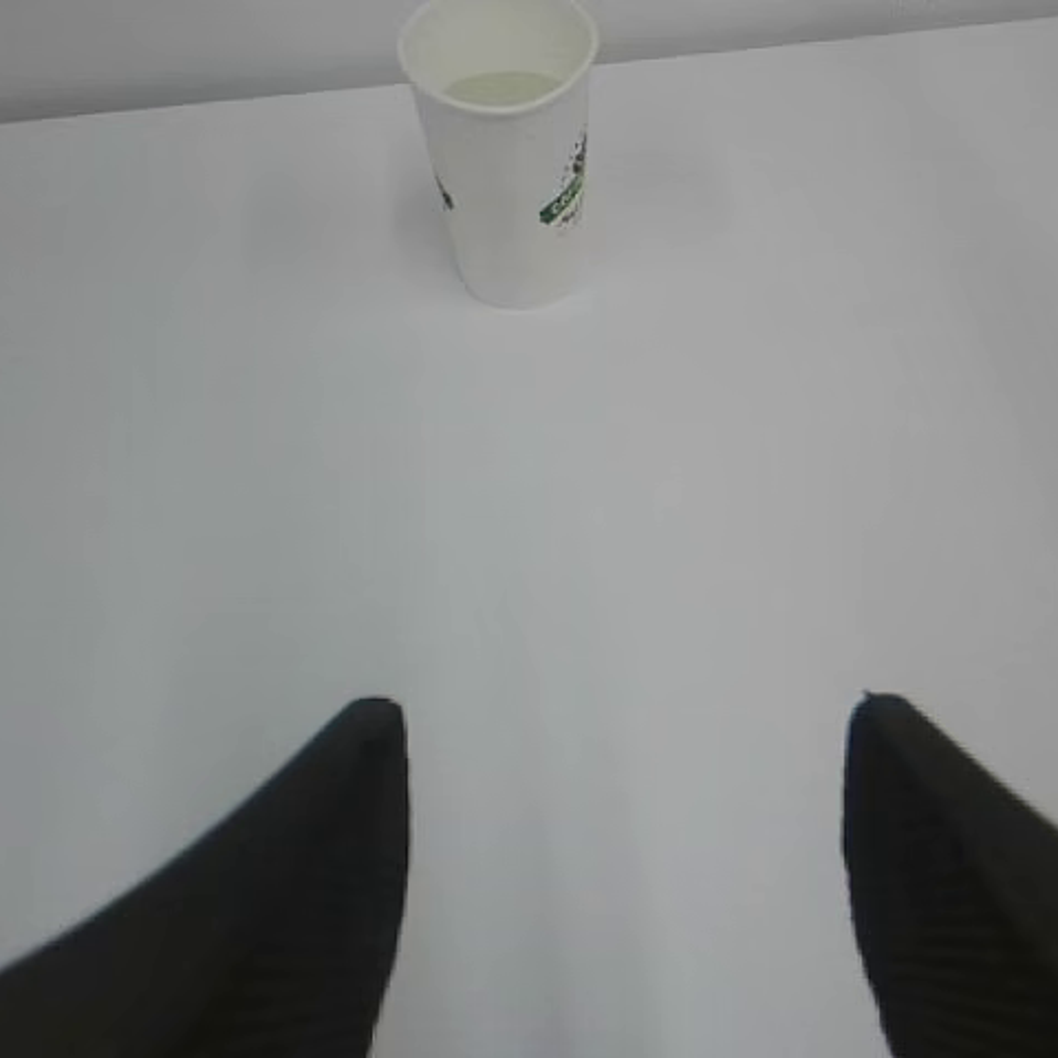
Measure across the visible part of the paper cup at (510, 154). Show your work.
Real span ≈ 6.5 cm
Opposite edges: (428, 154), (587, 154)
Span in the image = 587 - 428 = 159 px
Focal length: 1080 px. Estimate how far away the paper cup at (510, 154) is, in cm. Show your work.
Distance = focal length × real span / span in the image = 1080 × 6.5 / 159 = 44.2 cm
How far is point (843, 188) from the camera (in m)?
0.559
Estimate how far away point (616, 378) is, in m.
0.482
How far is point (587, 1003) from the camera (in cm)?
32.3
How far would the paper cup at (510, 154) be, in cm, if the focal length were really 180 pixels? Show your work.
Distance = focal length × real span / span in the image = 180 × 6.5 / 159 = 7.4 cm
